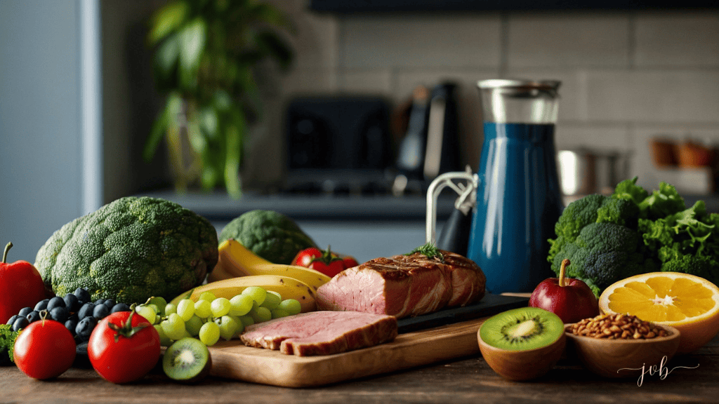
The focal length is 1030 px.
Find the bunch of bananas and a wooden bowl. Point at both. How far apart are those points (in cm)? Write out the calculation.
Bunch of bananas: pixel (259, 275), depth ≈ 108.4 cm
Wooden bowl: pixel (622, 353), depth ≈ 85.9 cm
Difference across the image ≈ 32.8 cm
Depth difference = 108.4 − 85.9 = 22.5 cm
Distance = √(difference across the image² + depth difference²) = √(32.8² + 22.5²) = 39.8 cm
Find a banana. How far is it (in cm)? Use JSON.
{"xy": [261, 282], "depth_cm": 102.7}
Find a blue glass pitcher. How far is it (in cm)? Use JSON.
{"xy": [510, 184], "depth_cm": 112.8}
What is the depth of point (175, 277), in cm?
100.1
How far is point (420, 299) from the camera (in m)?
1.009
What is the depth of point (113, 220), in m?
1.007
